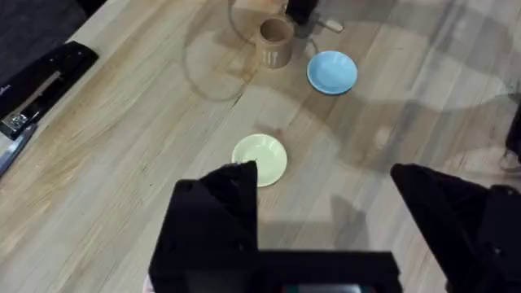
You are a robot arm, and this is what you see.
**Say how far the cup near [275, 32] is from the yellow plate near [259, 147]. Report lengths in centimetres. A rough figure will do. Return JSON.**
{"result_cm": 19}

**Could you tell me the width of the cup (centimetres)? A rough figure will do. Return JSON.**
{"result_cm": 6}

